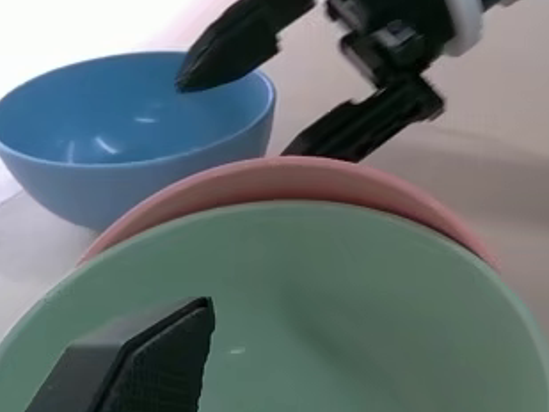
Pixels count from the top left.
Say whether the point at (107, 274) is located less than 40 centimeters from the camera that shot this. yes
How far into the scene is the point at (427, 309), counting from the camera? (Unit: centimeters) 19.4 centimeters
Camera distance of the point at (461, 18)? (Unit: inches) 10.5 inches
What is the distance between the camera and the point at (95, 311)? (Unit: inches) 7.9 inches
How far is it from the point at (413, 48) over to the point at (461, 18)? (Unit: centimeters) 2.1 centimeters
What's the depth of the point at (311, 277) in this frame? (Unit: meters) 0.212 meters
